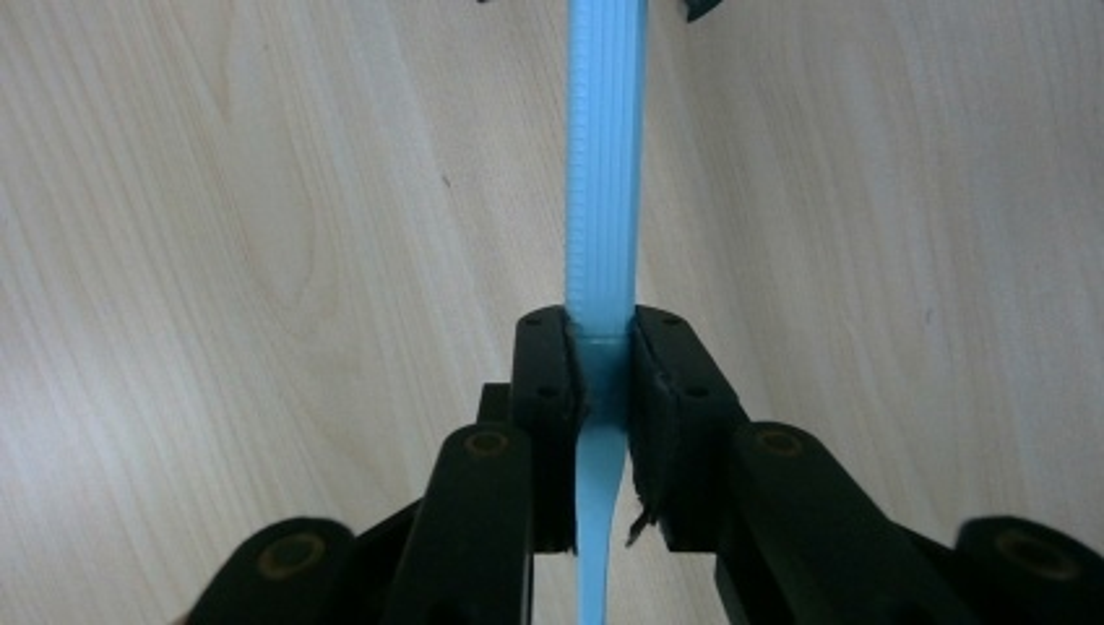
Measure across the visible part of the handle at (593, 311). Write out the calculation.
Real span: about 1.0 cm
Opposite edges: (566, 311), (634, 312)
Span in the image = sqrt((634 - 566)^2 + (312 - 311)^2) = 68 px
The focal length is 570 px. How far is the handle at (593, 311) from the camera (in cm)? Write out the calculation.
Depth = focal length * real span / span in the image = 570 * 1.0 / 68 = 8.4 cm
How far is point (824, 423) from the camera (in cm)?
17.9
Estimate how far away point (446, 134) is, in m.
0.186
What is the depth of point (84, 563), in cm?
23.5
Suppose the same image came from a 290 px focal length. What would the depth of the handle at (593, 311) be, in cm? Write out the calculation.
Depth = focal length * real span / span in the image = 290 * 1.0 / 68 = 4.3 cm
